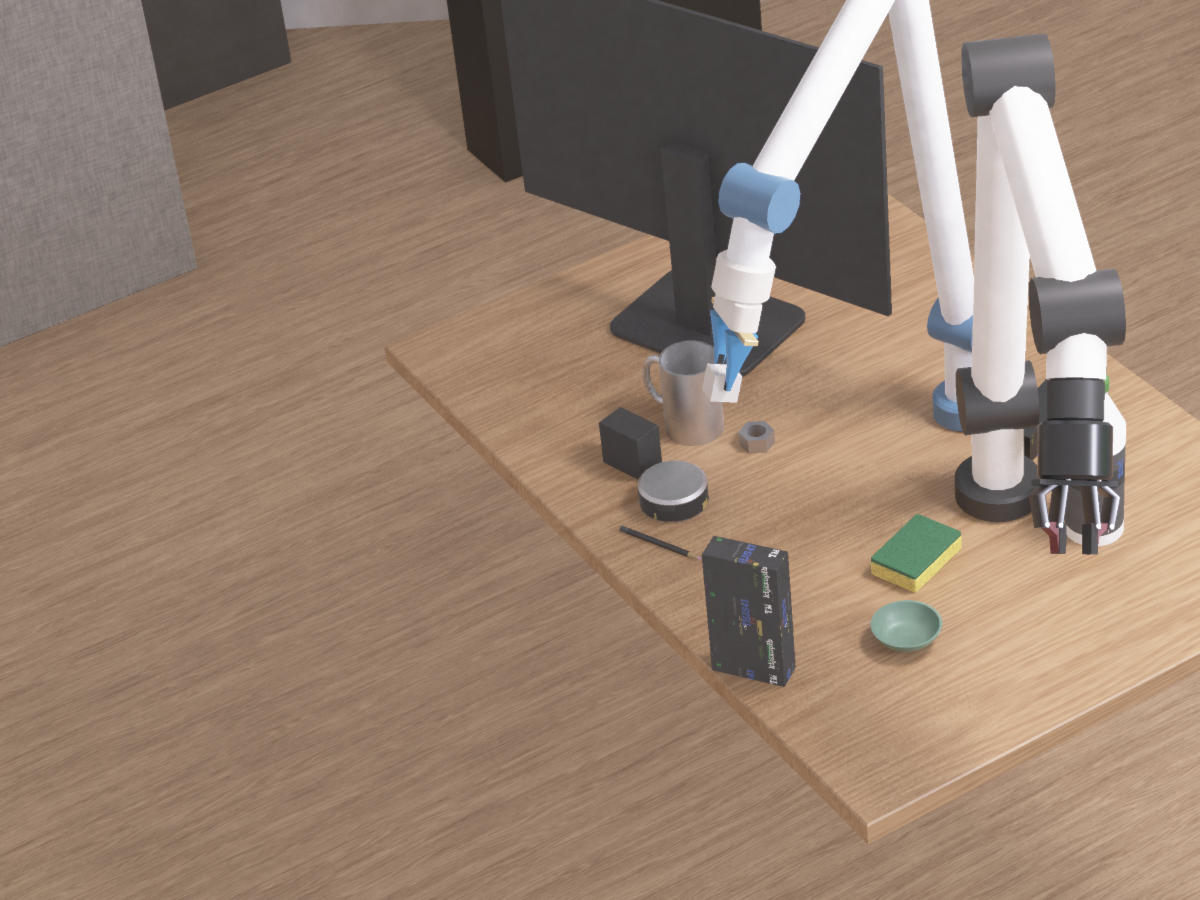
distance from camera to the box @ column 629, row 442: 364 cm.
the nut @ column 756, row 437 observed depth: 368 cm.
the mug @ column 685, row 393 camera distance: 366 cm.
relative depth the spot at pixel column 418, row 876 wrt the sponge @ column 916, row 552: 93 cm.
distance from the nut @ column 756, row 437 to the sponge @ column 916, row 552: 30 cm.
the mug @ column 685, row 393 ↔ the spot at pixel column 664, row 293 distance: 33 cm.
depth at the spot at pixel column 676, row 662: 472 cm.
